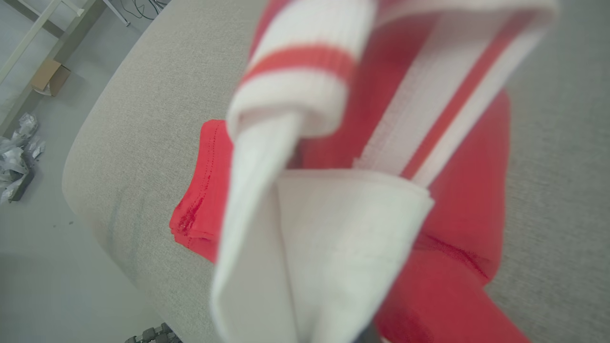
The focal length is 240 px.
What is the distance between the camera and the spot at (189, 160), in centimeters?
I'd estimate 23.6 centimeters.
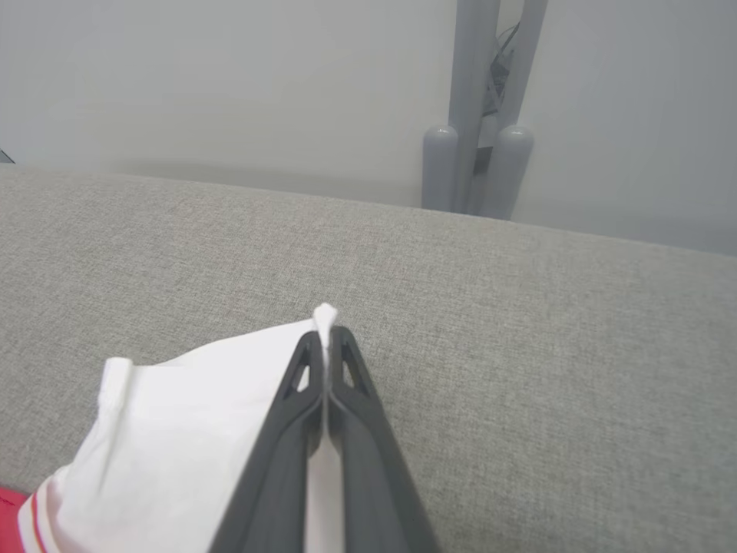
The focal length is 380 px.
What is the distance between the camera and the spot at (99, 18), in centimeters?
I'd estimate 38.6 centimeters.
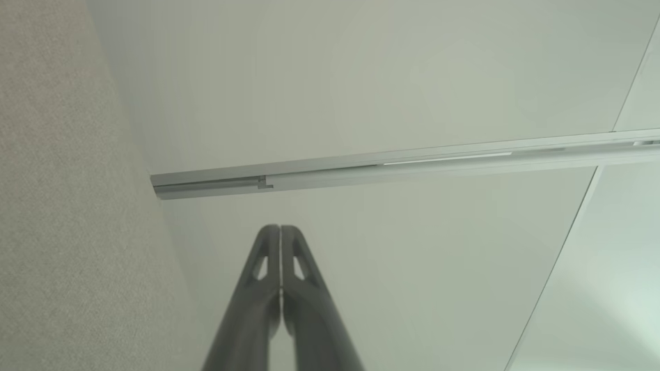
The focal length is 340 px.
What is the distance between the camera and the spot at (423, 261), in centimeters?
I'd estimate 81.2 centimeters.
